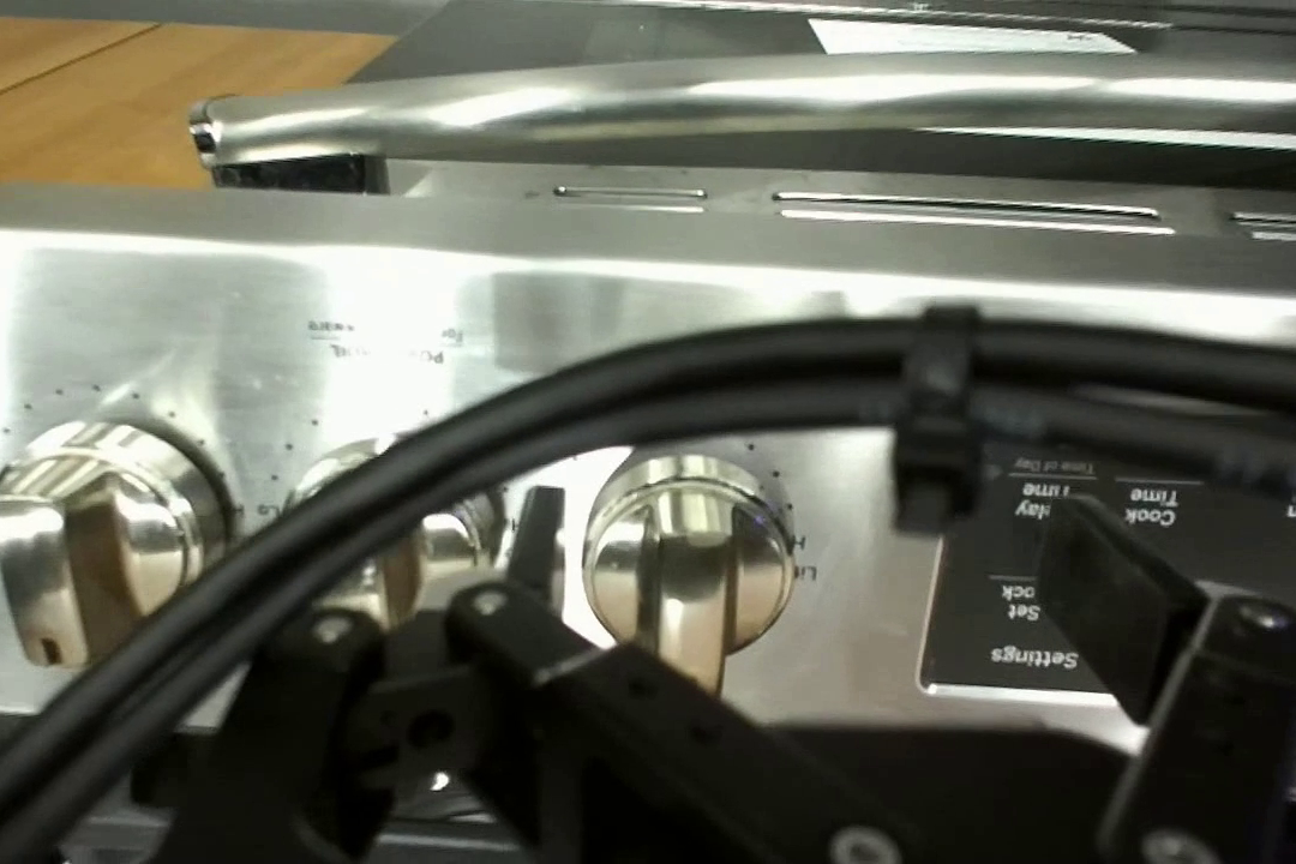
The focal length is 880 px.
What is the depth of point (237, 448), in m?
0.22
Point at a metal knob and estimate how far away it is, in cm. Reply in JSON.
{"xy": [690, 564], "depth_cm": 19.1}
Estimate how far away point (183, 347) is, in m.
0.21
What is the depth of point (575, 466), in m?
0.21
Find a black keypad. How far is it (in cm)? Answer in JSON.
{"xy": [984, 624], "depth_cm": 22.5}
